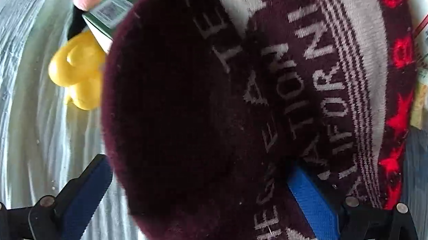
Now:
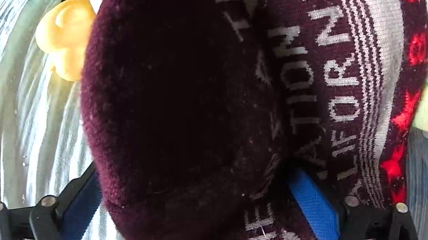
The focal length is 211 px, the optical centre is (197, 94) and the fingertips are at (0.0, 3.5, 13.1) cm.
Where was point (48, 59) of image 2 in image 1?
[61, 89]
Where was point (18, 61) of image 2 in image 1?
[32, 93]
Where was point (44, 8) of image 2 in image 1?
[47, 37]
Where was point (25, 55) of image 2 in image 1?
[38, 86]
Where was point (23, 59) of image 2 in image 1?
[36, 91]
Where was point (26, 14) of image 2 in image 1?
[31, 45]
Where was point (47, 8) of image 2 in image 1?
[51, 37]
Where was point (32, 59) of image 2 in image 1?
[45, 90]
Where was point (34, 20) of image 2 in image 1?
[39, 49]
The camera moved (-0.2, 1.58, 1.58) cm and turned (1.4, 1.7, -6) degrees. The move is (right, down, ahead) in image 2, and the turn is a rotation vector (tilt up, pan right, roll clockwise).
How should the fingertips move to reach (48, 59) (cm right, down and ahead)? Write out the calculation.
In image 1: (61, 89)
Lens distortion: too large to triangulate
Estimated depth: about 14.1 cm
Right of the camera: about -12.4 cm
Down from the camera: about -2.9 cm
From the fingertips = (right, down, depth) - fingertips = (-12.4, -2.9, 14.1) - (0.0, 3.5, 13.1) = (-12.4, -6.4, 1.0) cm
Would the fingertips close on that exact spot? no
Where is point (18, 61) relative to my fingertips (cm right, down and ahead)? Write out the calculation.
In image 1: (32, 93)
Lens distortion: too large to triangulate
Estimated depth: about 13.9 cm
Right of the camera: about -16.3 cm
Down from the camera: about -3.0 cm
From the fingertips = (right, down, depth) - fingertips = (-16.3, -3.0, 13.9) - (0.0, 3.5, 13.1) = (-16.3, -6.5, 0.8) cm
Would the fingertips close on that exact spot? no
